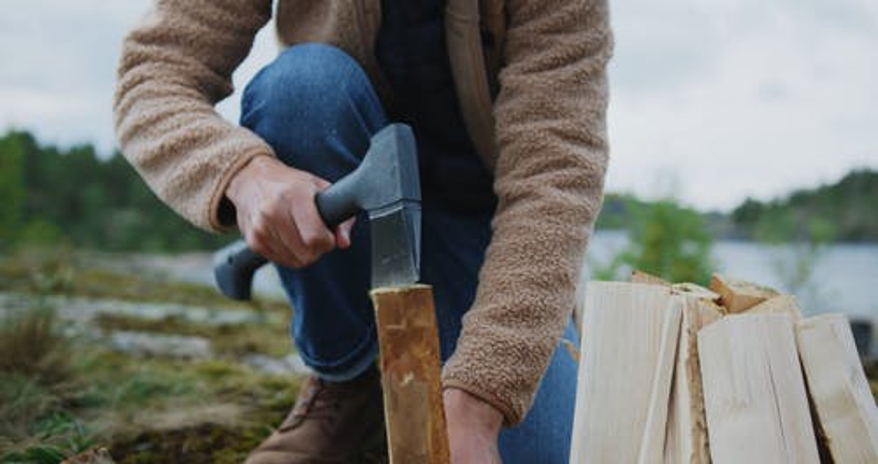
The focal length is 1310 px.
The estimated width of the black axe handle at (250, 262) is 3.4 centimetres.
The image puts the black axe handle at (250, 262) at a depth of 146.6 centimetres.
